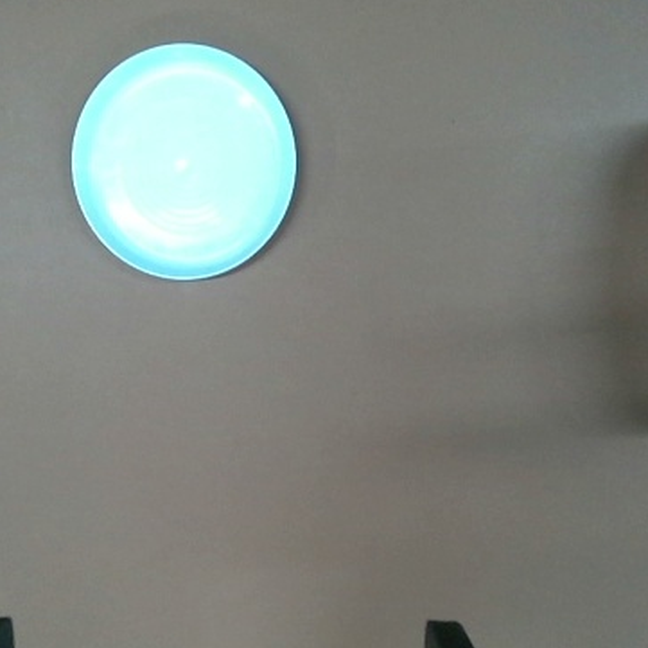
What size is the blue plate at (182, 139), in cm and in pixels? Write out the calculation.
Physical size ~ 18.6 cm
Opposite edges: (183, 43), (183, 279)
Apparent size = 279 - 43 = 236 px
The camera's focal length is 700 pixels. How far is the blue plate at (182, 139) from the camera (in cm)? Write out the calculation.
Depth = focal length * physical size / apparent size = 700 * 18.6 / 236 = 55.2 cm
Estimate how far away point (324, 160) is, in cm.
57.6
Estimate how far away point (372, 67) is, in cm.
55.9
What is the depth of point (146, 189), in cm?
58.5
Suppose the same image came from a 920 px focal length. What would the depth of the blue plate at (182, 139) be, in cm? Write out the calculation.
Depth = focal length * physical size / apparent size = 920 * 18.6 / 236 = 72.5 cm
